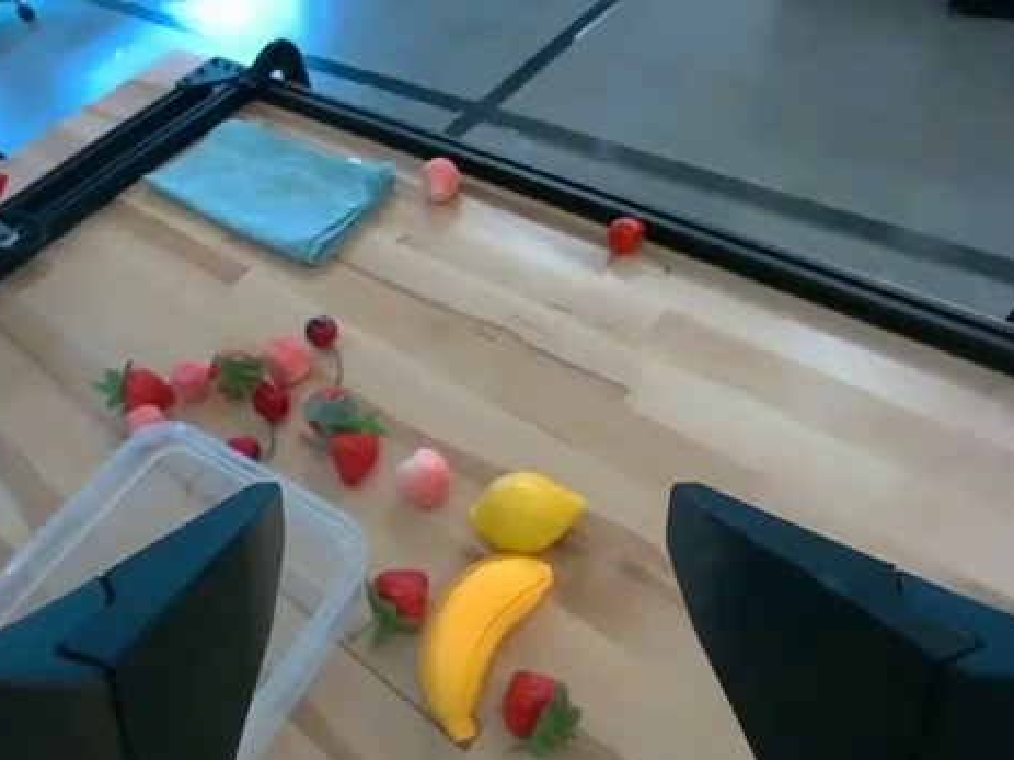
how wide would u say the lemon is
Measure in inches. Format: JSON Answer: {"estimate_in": 1.8}
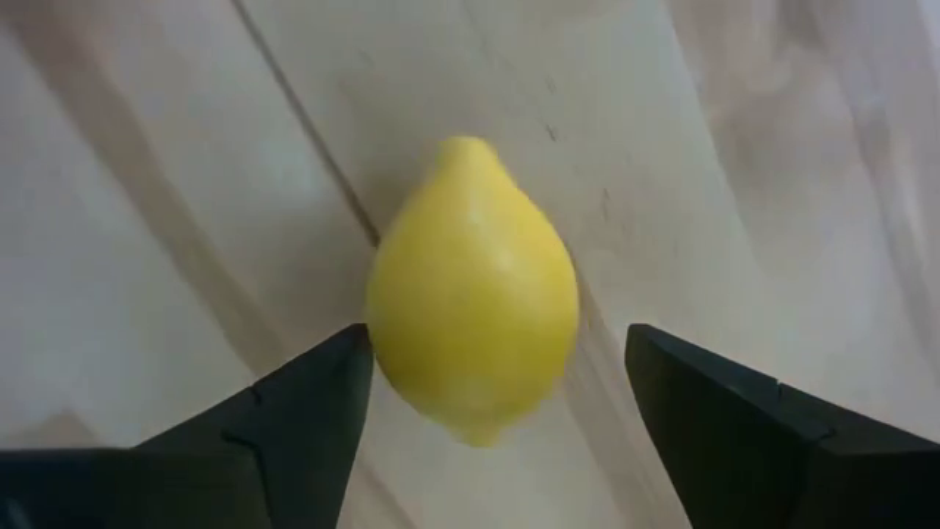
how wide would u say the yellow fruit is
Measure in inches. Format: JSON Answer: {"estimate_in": 1.7}
